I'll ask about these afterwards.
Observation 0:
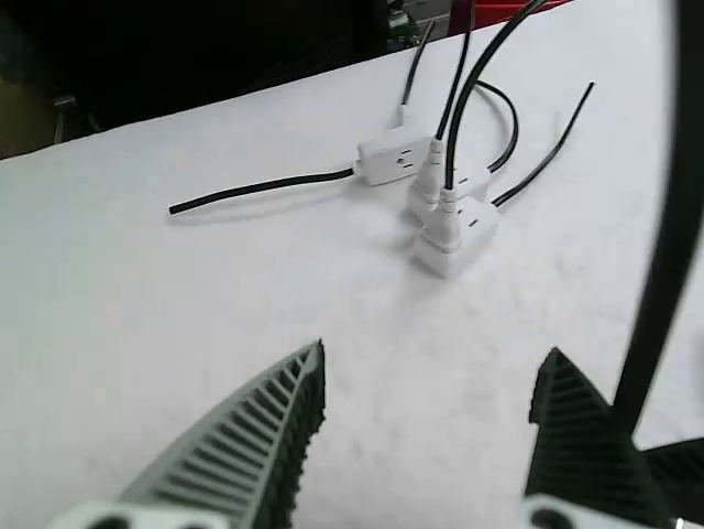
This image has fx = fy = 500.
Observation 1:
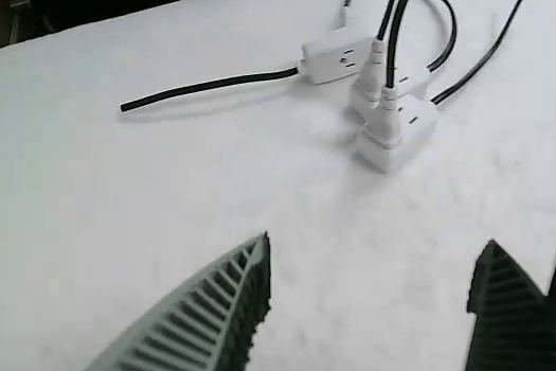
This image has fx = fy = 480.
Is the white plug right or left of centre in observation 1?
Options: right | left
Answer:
right
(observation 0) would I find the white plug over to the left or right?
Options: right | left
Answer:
right
